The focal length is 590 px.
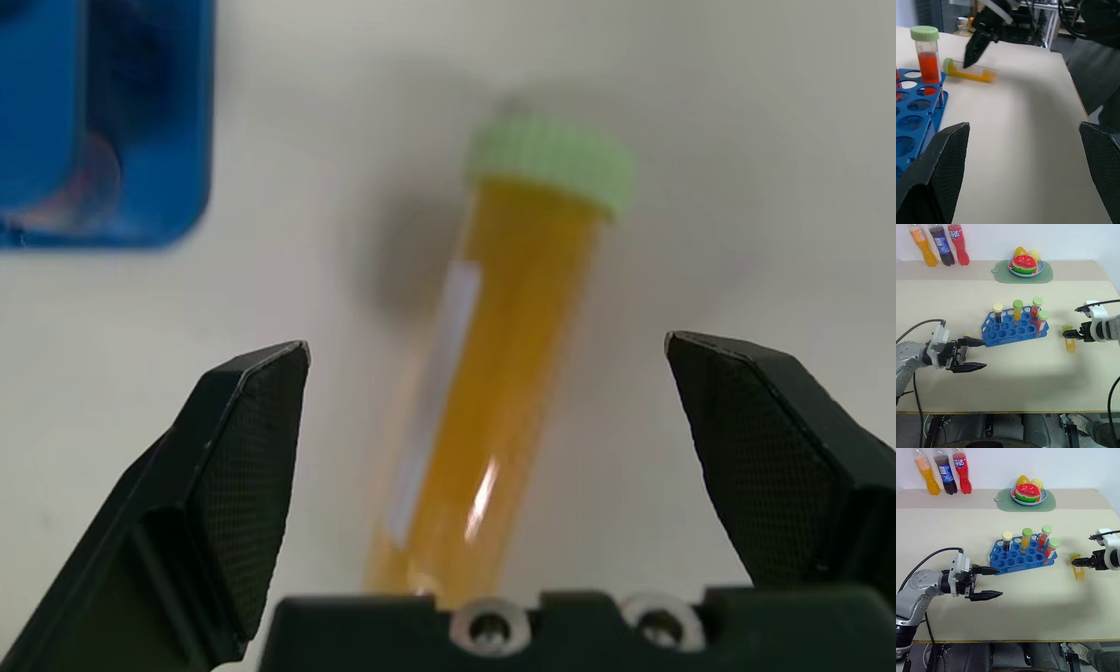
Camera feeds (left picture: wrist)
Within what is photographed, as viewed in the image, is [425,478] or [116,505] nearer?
[116,505]

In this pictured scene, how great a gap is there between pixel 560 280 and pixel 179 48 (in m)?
0.10

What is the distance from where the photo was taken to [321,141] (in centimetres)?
13.8

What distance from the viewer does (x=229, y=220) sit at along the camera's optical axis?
0.14m

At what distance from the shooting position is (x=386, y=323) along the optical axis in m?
0.14

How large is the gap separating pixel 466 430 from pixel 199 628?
0.06 m

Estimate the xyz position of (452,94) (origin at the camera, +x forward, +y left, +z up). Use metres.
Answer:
(0.130, -0.001, 0.054)

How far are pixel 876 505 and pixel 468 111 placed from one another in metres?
0.10

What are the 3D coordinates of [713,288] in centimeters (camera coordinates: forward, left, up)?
(11.9, -5.4, 1.0)

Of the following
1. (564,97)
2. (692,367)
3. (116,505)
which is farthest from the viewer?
(564,97)

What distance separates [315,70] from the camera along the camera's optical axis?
0.450 ft

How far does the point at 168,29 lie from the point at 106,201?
0.135ft

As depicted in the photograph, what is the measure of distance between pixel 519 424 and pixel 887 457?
0.06 m

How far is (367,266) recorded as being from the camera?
13.7cm

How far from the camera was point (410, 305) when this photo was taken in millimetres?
136

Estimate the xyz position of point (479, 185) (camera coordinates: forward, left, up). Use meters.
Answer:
(0.121, -0.006, 0.031)

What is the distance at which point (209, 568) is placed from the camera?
0.212ft

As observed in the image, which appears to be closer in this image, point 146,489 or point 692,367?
point 146,489

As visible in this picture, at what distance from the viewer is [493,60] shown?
0.419 feet

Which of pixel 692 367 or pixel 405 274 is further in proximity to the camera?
pixel 405 274

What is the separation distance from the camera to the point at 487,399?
0.382ft

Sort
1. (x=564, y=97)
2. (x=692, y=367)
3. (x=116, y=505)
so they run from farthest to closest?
(x=564, y=97) > (x=692, y=367) > (x=116, y=505)
